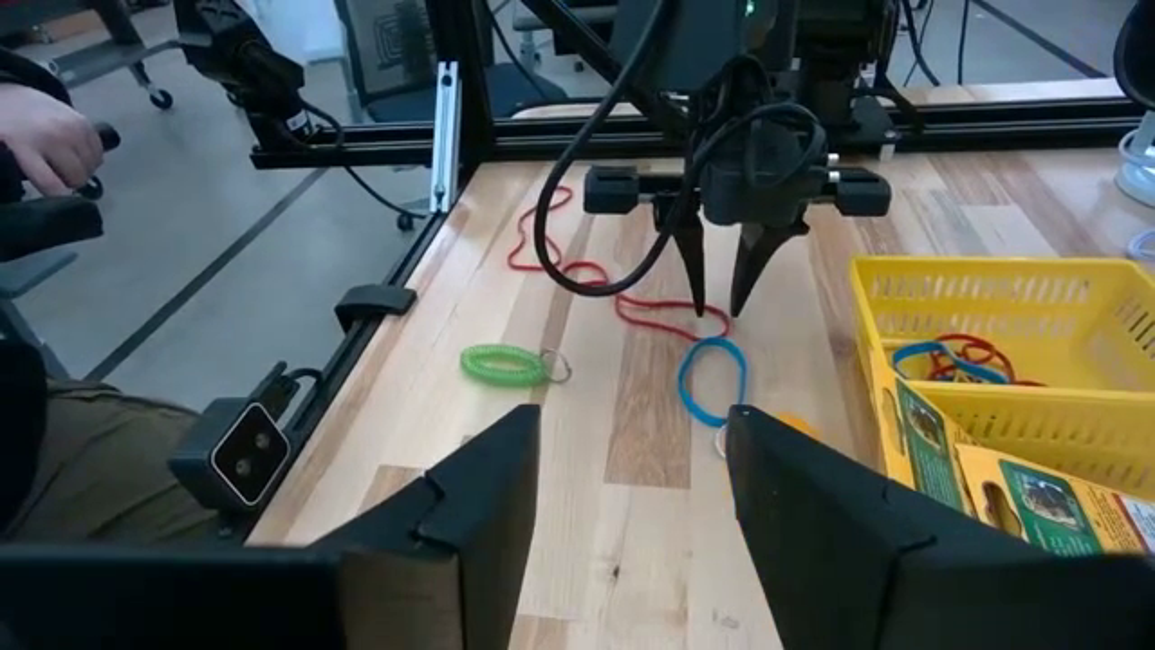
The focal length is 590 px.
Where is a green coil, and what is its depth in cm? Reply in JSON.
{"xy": [508, 367], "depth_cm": 39.1}
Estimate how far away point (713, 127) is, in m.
0.315
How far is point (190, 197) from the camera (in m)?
2.692
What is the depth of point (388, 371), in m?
0.402
